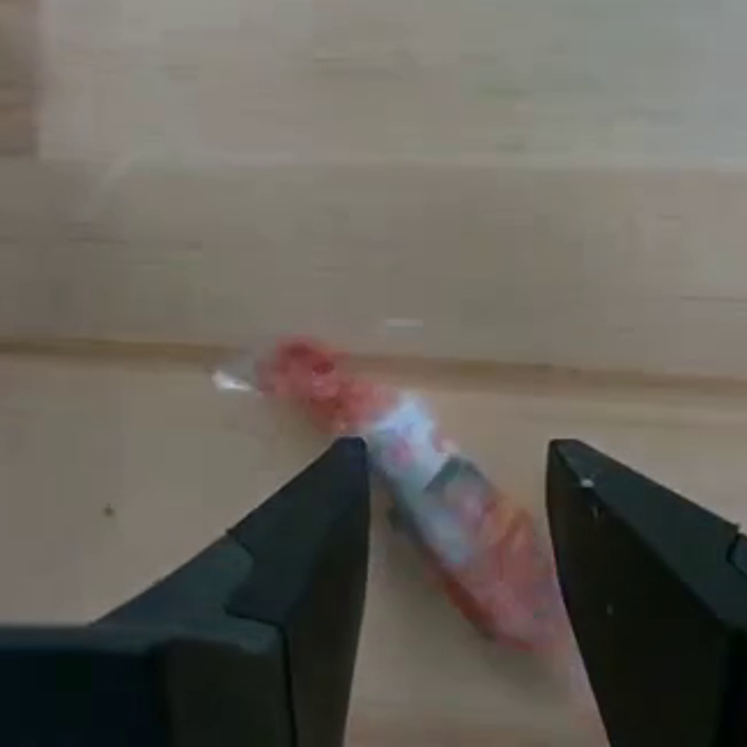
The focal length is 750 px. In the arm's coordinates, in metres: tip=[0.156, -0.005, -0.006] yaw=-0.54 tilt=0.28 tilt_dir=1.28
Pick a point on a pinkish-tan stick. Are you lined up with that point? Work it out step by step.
Pinkish-tan stick: at (421, 490)
Where the gripper would land: (461, 461)
Error right in the picture ≈ -0.006 m
Error up in the picture ≈ -0.004 m
Picture right, in the arm's axes = (cos(yaw), sin(yaw)) = (cos(-0.54), sin(-0.54)) = (0.858, -0.514)
Picture up, in the arm's axes = (-sin(yaw), cos(yaw)) = (0.514, 0.858)
Move = error right × picture right + error up × picture up = -0.006 × (0.858, -0.514) + (-0.004) × (0.514, 0.858) = (-0.007, 0.000) m
Target = tip + move = (0.156, -0.005) + (-0.007, 0.000) = (0.149, -0.005) m
Length of the move = √((-0.007)² + 0.000²) = 0.007 m
Lined up (within 0.02 m)? 0.007 < 0.02, so yes
